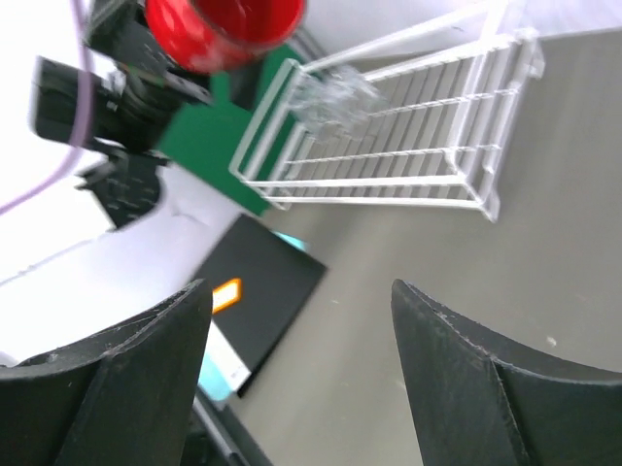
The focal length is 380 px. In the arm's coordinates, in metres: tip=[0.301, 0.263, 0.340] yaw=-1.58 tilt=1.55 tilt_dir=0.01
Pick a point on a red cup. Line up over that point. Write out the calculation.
Red cup: at (212, 36)
Going straight down, the gripper lands at: (514, 429)
Error right in the image ≈ -0.027 m
Error up in the image ≈ 0.156 m
Image right, in the arm's axes = (cos(yaw), sin(yaw)) = (cos(-1.58), sin(-1.58)) = (-0.009, -1.000)
Image up, in the arm's axes = (-sin(yaw), cos(yaw)) = (1.000, -0.009)
Move = error right * image right + error up * image up = -0.027 * (-0.009, -1.000) + 0.156 * (1.000, -0.009) = (0.156, 0.026) m
Target = tip + move = (0.301, 0.263) + (0.156, 0.026) = (0.457, 0.289) m
Length of the move = sqrt(0.156^2 + 0.026^2) = 0.158 m
Lined up before the move (within 0.02 m)? 0.158 >= 0.02, so no
